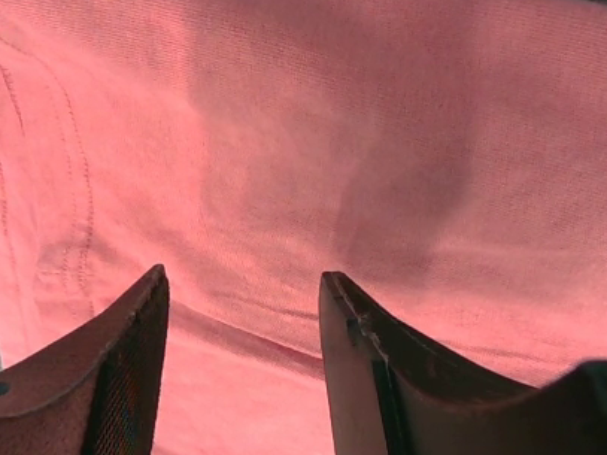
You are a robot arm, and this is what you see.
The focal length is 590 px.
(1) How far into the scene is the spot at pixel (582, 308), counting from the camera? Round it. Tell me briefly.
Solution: Estimated at 6 inches.
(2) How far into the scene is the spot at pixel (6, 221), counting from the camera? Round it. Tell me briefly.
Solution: Estimated at 8 inches.
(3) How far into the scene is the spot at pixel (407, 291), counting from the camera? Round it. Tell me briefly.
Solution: Estimated at 6 inches.
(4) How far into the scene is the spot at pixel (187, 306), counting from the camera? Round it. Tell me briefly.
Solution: Estimated at 8 inches.
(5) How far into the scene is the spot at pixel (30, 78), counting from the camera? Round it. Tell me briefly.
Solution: Estimated at 7 inches.
